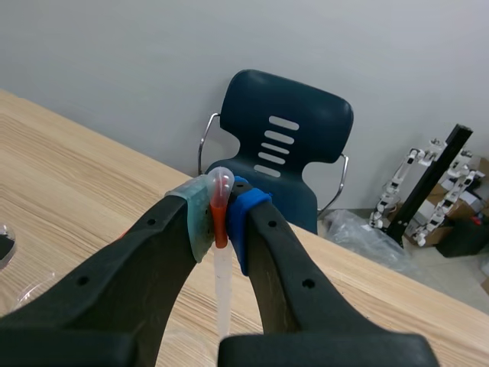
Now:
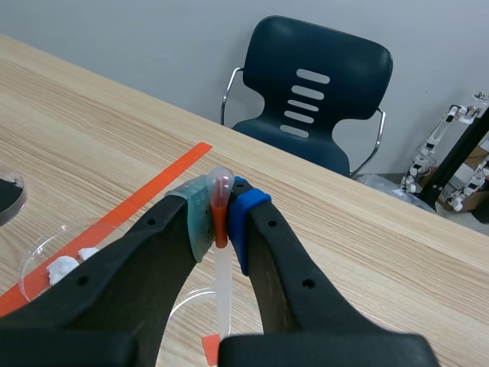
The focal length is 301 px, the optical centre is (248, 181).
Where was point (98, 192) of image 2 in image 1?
[80, 243]
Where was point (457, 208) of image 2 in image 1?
[420, 243]
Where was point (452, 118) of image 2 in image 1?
[412, 160]
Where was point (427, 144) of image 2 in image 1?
[392, 183]
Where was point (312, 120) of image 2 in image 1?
[283, 161]
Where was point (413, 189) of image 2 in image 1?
[380, 225]
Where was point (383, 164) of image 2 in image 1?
[351, 201]
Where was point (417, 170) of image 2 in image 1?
[384, 207]
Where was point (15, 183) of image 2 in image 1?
[7, 235]
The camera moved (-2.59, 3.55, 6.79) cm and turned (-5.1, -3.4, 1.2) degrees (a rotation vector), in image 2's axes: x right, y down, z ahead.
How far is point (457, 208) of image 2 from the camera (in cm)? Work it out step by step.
In image 1: (420, 243)
Lens distortion: small
Corrected for the turn = (420, 243) rotated by (5.1, 3.4, -1.2) degrees = (443, 213)
Disparity in x = 443 - 457 = -14 px
Pixels from centre = 443 - 248 = 195 px
Depth = (focal length × move right - pixels from centre × move ahead) / disparity = (301 × (-2.59) - 195 × 6.79) / (-14) = (-779.59 - 1324.05) / (-14) = -2103.64 / (-14) = 150.3 cm
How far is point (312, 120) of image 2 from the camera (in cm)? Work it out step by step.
In image 1: (283, 161)
Lens distortion: small
Corrected for the turn = (283, 161) rotated by (5.1, 3.4, -1.2) degrees = (301, 133)
Disparity in y = 133 - 120 = 13 px
Pixels from centre = 133 - 181 = -48 px
Depth = (focal length × move down - pixels from centre × move ahead) / disparity = (301 × 3.55 - (-48) × 6.79) / 13 = (1068.55 - (-325.92)) / 13 = 1394.47 / 13 = 107.3 cm
